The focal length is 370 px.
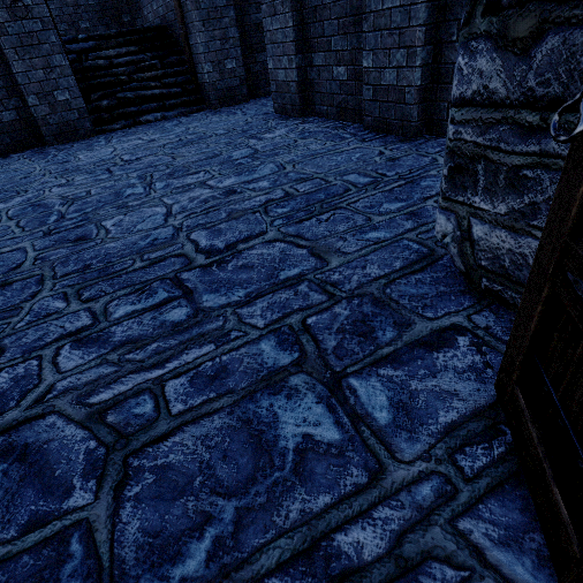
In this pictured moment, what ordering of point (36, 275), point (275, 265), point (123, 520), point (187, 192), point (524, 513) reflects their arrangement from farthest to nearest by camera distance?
point (187, 192)
point (36, 275)
point (275, 265)
point (123, 520)
point (524, 513)

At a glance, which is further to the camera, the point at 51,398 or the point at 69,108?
the point at 69,108

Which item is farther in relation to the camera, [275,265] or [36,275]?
[36,275]

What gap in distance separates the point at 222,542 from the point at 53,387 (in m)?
1.20

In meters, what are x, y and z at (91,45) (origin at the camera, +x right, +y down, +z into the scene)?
(-5.04, -6.16, 9.35)

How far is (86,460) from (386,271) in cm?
184

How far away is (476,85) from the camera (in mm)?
1627

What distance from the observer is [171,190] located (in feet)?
13.7

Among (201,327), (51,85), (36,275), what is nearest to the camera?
(201,327)

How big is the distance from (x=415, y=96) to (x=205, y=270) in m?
3.51

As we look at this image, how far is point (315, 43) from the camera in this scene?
5.98 metres

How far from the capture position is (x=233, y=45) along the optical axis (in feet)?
28.3

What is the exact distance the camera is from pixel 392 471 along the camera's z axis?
1259mm

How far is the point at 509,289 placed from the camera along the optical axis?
1.84 m

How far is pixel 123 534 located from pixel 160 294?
1.47 meters

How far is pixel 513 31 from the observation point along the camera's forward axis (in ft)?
4.72

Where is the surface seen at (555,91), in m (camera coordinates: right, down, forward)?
(0.94, -0.71, 1.39)

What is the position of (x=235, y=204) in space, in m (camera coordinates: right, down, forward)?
(-0.54, -0.83, 3.56)

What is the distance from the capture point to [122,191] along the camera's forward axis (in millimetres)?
4361

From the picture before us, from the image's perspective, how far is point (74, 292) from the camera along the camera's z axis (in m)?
2.53

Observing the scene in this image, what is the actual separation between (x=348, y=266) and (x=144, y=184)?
3216 millimetres

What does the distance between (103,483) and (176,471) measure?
0.28m

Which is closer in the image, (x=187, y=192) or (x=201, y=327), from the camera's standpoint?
(x=201, y=327)
